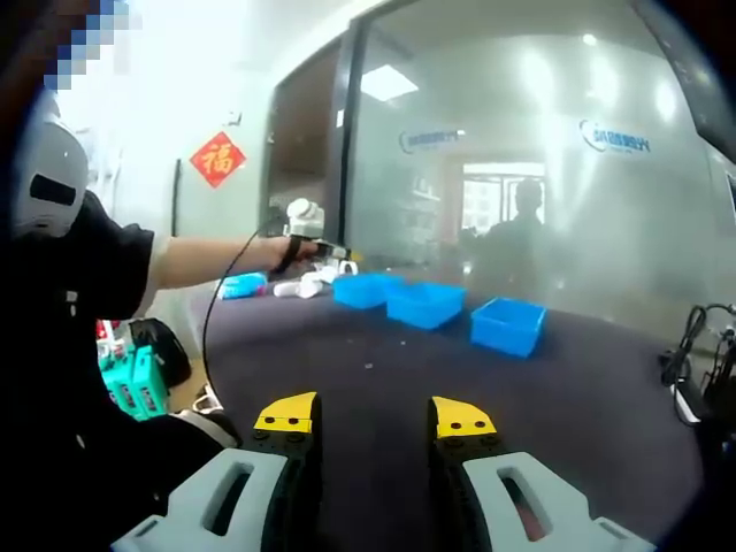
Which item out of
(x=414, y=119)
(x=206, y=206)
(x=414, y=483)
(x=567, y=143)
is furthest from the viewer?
(x=206, y=206)

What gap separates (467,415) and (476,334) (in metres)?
0.330

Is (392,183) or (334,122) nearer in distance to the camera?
(392,183)

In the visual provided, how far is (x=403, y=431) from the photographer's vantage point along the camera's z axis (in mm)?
200

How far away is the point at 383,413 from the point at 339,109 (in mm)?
1205

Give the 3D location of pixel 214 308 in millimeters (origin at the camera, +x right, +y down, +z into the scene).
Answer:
(-401, 58, 487)

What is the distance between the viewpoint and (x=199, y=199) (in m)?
1.281

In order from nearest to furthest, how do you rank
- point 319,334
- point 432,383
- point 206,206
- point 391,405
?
1. point 391,405
2. point 432,383
3. point 319,334
4. point 206,206

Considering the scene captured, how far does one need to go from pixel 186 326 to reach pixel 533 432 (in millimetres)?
1951

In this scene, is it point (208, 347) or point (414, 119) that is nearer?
point (208, 347)

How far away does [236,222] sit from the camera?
1.515 metres

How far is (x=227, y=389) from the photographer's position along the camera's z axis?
9.09 inches

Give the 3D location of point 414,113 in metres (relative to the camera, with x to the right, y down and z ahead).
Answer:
(0.126, -0.646, 0.749)

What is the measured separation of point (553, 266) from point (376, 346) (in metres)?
0.546

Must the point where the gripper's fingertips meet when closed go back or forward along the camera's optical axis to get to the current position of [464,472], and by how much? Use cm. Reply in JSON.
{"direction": "back", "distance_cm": 7.4}

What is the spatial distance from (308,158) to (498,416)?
1.521 meters

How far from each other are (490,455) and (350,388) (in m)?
0.231

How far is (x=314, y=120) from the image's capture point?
1203 mm

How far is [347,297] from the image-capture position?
577 millimetres

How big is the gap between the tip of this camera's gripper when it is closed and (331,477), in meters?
0.108

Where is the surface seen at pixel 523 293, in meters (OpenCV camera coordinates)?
(0.421, 0.027, 0.633)

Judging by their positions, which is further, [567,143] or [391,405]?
[567,143]

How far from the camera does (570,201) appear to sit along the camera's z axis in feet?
1.613

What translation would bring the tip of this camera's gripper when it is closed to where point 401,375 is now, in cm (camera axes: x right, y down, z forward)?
(1.6, 6.1, 17.0)

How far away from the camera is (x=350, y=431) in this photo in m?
0.198

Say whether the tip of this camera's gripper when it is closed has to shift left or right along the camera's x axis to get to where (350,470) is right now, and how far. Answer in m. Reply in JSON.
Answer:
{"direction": "left", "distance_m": 0.036}

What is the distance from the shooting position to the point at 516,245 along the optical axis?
24.62 inches
